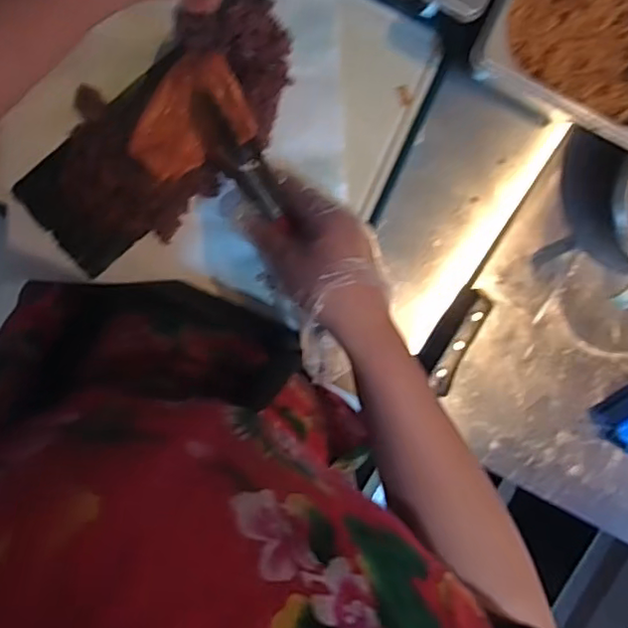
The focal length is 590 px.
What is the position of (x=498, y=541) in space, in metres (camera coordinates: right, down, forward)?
(0.116, 0.142, 0.423)

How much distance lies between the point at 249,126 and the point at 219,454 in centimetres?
27.3

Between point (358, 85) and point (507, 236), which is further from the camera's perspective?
point (507, 236)

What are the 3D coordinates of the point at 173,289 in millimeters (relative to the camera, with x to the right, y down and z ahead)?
(-123, -22, 505)

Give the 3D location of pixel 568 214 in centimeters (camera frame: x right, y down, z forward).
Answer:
(23.6, -9.7, 57.8)

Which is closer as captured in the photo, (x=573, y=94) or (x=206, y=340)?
(x=206, y=340)

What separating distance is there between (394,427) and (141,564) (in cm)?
25.0

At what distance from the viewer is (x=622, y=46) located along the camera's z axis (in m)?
0.504

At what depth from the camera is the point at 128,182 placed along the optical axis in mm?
468

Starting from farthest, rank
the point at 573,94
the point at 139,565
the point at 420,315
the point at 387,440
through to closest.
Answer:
1. the point at 420,315
2. the point at 573,94
3. the point at 387,440
4. the point at 139,565

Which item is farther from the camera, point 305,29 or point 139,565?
point 305,29

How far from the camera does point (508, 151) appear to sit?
555 mm

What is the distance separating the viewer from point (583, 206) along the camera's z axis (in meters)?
0.573

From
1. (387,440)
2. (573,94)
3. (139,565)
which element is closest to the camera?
(139,565)

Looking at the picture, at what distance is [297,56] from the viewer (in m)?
0.503

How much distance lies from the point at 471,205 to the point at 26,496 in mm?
460

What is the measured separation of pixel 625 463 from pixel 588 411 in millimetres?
67

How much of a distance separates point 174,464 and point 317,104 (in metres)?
0.371

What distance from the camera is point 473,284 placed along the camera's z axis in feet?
1.873

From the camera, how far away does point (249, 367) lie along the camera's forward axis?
16.14 inches

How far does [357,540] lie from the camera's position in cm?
25.6

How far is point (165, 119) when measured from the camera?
1.488 ft

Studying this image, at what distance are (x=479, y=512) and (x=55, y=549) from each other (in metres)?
0.304
